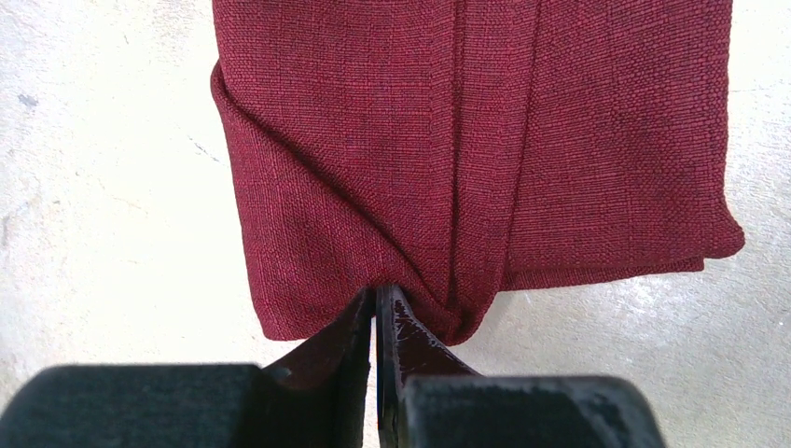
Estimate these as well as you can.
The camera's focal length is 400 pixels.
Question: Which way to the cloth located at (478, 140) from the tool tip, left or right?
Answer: Right

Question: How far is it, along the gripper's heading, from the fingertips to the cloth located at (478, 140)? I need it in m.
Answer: About 0.027 m

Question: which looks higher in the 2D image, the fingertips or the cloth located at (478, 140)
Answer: The cloth located at (478, 140)

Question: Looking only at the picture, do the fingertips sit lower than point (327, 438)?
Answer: No

